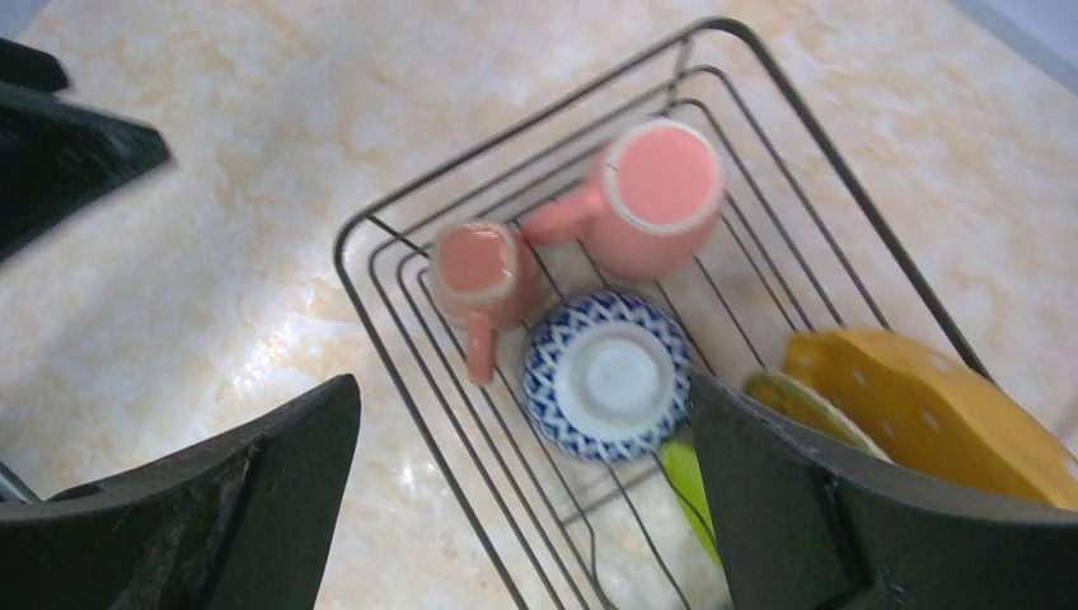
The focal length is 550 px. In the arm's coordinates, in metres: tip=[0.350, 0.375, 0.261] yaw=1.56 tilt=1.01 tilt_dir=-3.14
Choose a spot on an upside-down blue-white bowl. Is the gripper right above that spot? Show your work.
Upside-down blue-white bowl: at (609, 374)
Spot straight below the gripper: (536, 385)
Error right in the image ≈ 0.042 m
Error up in the image ≈ 0.005 m
Image right, in the arm's axes = (cos(yaw), sin(yaw)) = (cos(1.56), sin(1.56)) = (0.011, 1.000)
Image up, in the arm's axes = (-sin(yaw), cos(yaw)) = (-1.000, 0.011)
Move = error right × image right + error up × image up = 0.042 × (0.011, 1.000) + 0.005 × (-1.000, 0.011) = (-0.005, 0.042) m
Target = tip + move = (0.350, 0.375) + (-0.005, 0.042) = (0.345, 0.417) m
Length of the move = √((-0.005)² + 0.042²) = 0.042 m
Lined up (within 0.02 m)? 0.042 ≥ 0.02, so no
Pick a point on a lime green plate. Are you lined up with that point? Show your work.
Lime green plate: at (688, 488)
Spot straight below the gripper: (536, 385)
Error right in the image ≈ 0.090 m
Error up in the image ≈ -0.061 m
Image right, in the arm's axes = (cos(yaw), sin(yaw)) = (cos(1.56), sin(1.56)) = (0.011, 1.000)
Image up, in the arm's axes = (-sin(yaw), cos(yaw)) = (-1.000, 0.011)
Move = error right × image right + error up × image up = 0.090 × (0.011, 1.000) + (-0.061) × (-1.000, 0.011) = (0.062, 0.089) m
Target = tip + move = (0.350, 0.375) + (0.062, 0.089) = (0.412, 0.464) m
Length of the move = √(0.062² + 0.089²) = 0.108 m
Lined up (within 0.02 m)? 0.108 ≥ 0.02, so no
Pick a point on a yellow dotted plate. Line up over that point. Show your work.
Yellow dotted plate: at (928, 407)
Spot straight below the gripper: (536, 385)
Error right in the image ≈ 0.159 m
Error up in the image ≈ -0.009 m
Image right, in the arm's axes = (cos(yaw), sin(yaw)) = (cos(1.56), sin(1.56)) = (0.011, 1.000)
Image up, in the arm's axes = (-sin(yaw), cos(yaw)) = (-1.000, 0.011)
Move = error right × image right + error up × image up = 0.159 × (0.011, 1.000) + (-0.009) × (-1.000, 0.011) = (0.011, 0.159) m
Target = tip + move = (0.350, 0.375) + (0.011, 0.159) = (0.361, 0.534) m
Length of the move = √(0.011² + 0.159²) = 0.159 m
Lined up already (within 0.02 m)? 0.159 ≥ 0.02, so no
